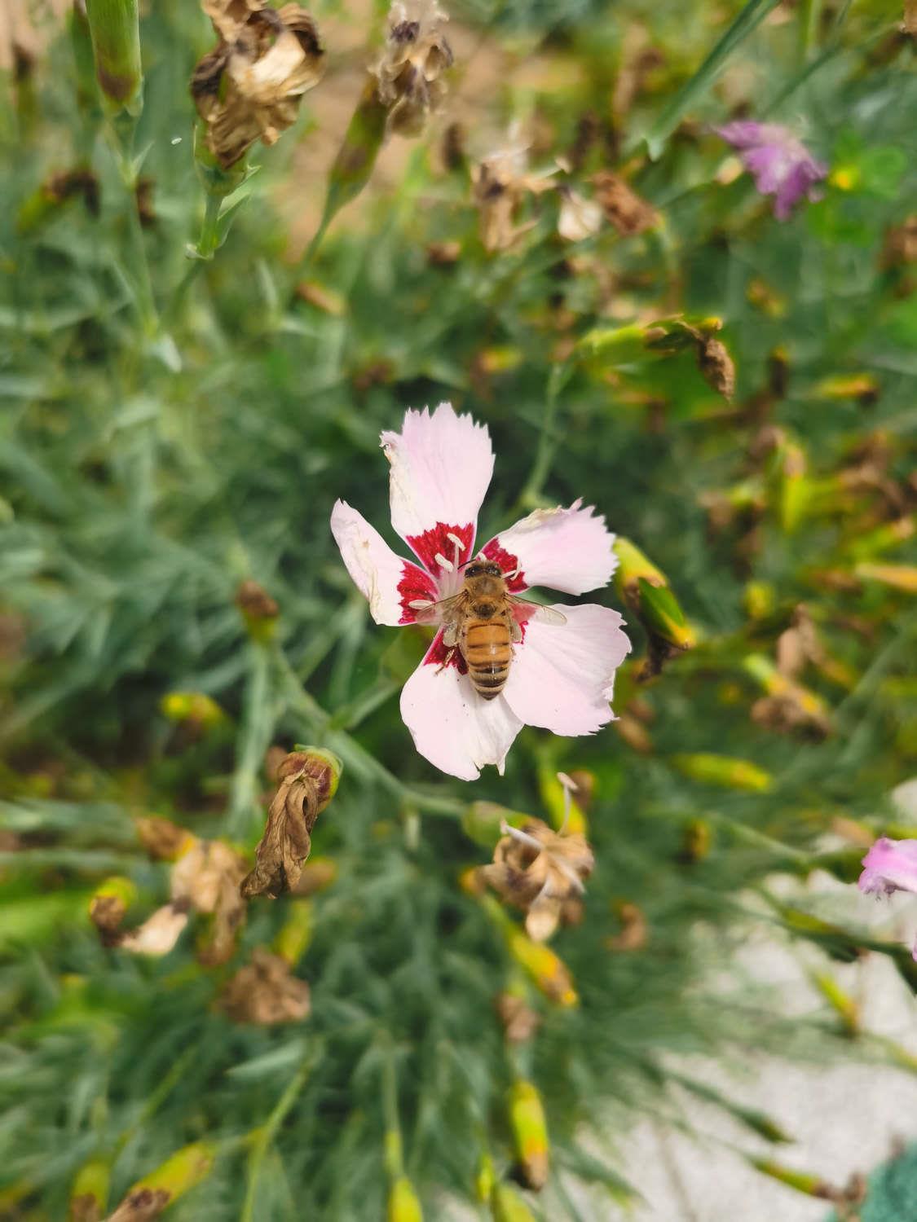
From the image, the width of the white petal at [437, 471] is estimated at 10 mm.
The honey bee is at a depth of 117 mm.
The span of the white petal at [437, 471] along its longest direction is 14 mm.
